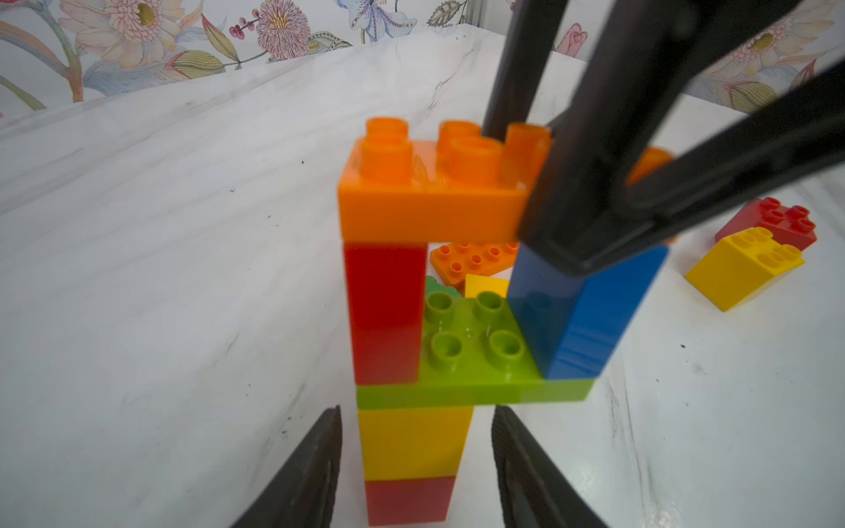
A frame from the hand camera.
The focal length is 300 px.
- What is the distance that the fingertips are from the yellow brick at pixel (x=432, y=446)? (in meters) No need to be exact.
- 0.01 m
